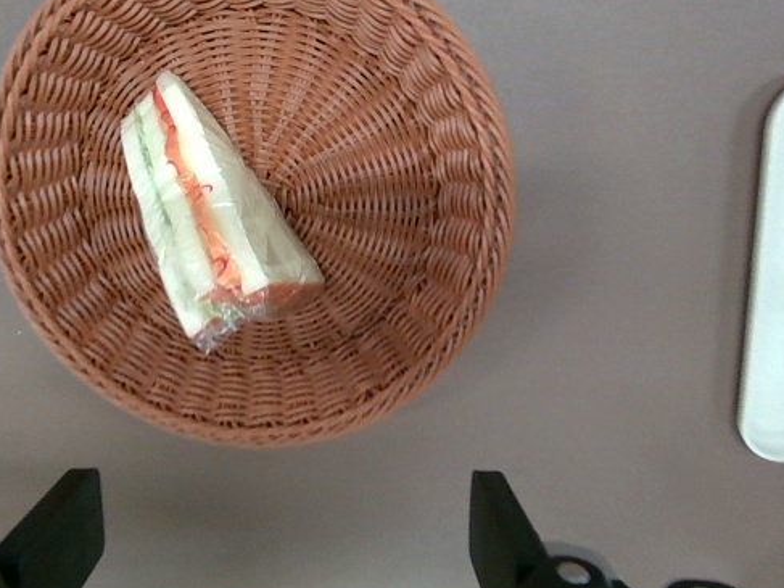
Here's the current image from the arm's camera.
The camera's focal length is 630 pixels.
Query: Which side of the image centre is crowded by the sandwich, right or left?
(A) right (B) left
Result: B
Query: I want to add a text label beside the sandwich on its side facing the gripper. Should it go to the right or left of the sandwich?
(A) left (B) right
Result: B
